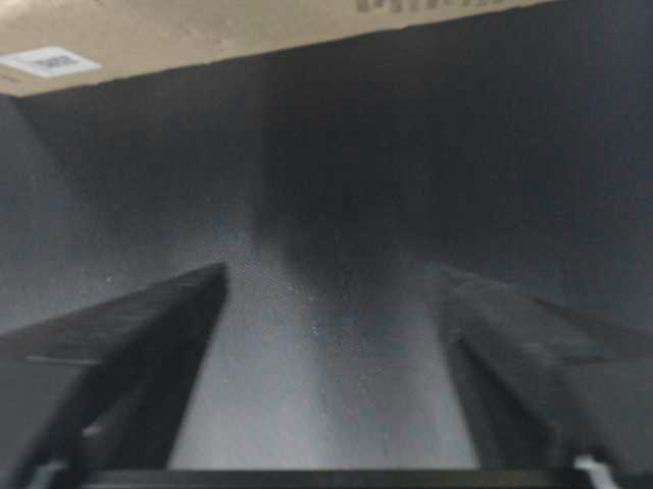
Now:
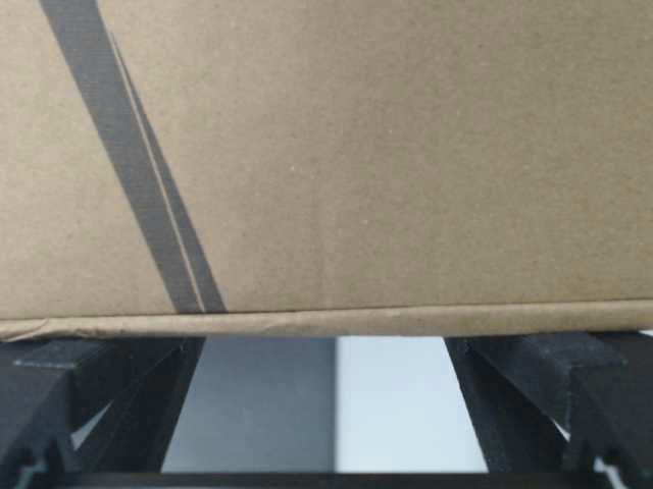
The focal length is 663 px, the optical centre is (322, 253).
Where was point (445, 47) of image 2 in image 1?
out of view
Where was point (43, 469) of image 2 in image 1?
on the gripper
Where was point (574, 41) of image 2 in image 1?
out of view
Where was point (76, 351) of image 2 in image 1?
on the gripper
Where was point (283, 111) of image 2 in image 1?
out of view
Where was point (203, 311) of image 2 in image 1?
moved
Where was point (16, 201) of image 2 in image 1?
out of view
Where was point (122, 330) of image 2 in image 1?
moved
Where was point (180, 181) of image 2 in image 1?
out of view
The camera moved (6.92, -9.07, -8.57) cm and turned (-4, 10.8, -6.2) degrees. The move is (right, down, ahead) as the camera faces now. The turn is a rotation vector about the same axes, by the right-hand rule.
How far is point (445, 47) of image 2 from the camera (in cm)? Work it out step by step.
In image 1: out of view, so can't triangulate
Depth ≈ 7.9 cm
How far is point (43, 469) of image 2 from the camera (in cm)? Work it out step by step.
In image 1: it moves with the camera, so can't triangulate
Depth ≈ 8.3 cm
